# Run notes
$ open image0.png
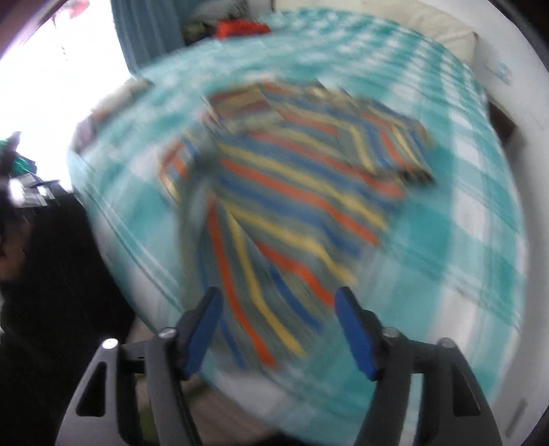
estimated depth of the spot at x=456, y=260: 201 millimeters
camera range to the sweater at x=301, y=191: 264 millimeters
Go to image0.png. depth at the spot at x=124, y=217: 282 millimeters
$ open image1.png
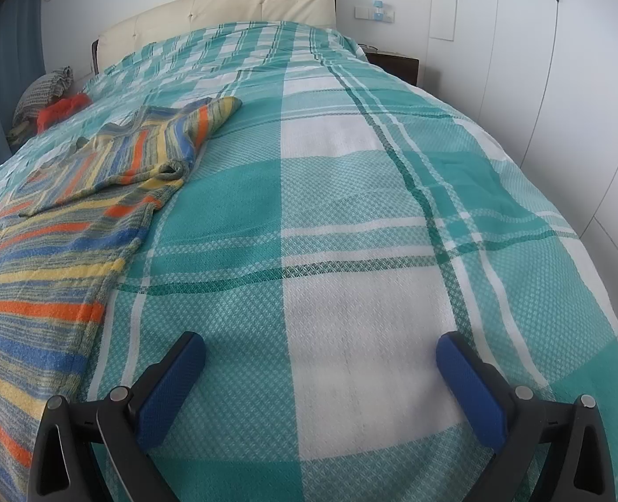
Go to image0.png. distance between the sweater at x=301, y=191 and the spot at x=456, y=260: 231 millimeters
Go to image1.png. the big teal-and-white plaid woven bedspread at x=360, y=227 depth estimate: 133 millimeters
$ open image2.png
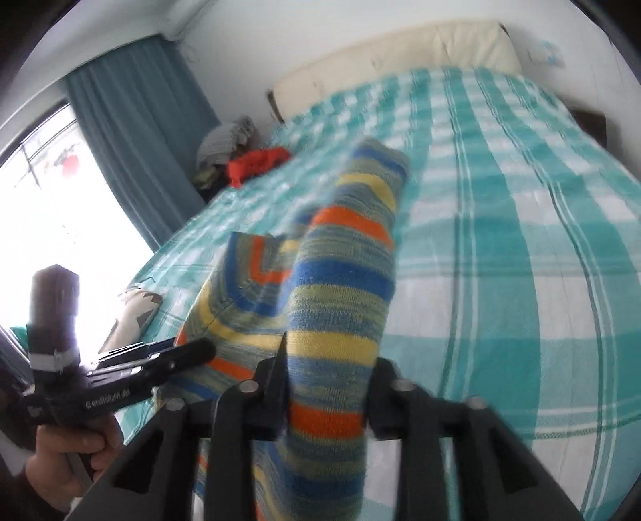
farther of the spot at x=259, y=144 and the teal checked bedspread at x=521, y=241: The spot at x=259, y=144
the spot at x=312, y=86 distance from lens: 1269 millimeters
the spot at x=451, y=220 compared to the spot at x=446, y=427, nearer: The spot at x=446, y=427
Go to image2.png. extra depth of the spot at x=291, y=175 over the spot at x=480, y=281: 662 millimeters
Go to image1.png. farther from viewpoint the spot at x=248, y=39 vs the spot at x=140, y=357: The spot at x=248, y=39
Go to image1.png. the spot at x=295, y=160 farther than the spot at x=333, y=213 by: 40 millimeters
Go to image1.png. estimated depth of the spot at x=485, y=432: 54 millimeters
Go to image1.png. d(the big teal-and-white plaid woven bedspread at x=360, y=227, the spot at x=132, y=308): 121 millimeters
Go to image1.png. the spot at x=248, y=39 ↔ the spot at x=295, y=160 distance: 1297 millimeters
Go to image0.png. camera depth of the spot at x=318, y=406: 158 millimeters
